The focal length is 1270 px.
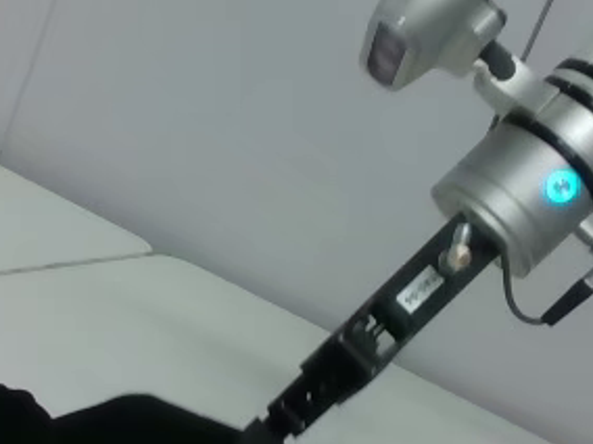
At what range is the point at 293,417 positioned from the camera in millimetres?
576

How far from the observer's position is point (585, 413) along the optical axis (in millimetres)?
889

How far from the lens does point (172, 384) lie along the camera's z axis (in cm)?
68.9

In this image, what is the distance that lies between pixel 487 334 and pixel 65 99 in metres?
0.367

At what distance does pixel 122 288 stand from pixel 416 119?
9.44 inches

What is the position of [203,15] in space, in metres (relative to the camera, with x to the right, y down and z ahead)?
(-0.069, -0.153, 0.942)

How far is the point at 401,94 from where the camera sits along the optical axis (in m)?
0.899

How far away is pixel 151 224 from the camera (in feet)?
3.179

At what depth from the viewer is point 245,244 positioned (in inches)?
37.24

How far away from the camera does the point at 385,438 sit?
0.751 meters

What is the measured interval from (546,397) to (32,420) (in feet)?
1.505

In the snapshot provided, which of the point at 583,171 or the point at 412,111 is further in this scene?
the point at 412,111

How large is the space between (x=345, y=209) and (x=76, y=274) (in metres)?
0.210

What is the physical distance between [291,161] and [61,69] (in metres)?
0.201

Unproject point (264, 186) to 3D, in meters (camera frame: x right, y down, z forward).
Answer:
(-0.024, -0.026, 0.937)

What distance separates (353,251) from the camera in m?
0.919

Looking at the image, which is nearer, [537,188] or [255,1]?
[537,188]

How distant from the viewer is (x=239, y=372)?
2.481ft

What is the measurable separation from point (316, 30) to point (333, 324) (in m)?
0.213

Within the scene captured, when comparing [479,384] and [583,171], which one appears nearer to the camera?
[583,171]

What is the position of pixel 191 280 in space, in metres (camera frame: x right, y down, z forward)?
(-0.076, 0.042, 0.915)
